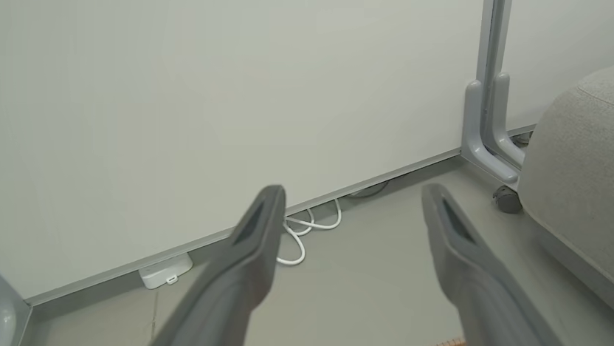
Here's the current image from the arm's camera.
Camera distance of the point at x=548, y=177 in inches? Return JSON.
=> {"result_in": 20}
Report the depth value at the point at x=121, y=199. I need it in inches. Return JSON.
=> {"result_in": 25}
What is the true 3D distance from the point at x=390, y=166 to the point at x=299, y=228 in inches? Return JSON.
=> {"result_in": 9}
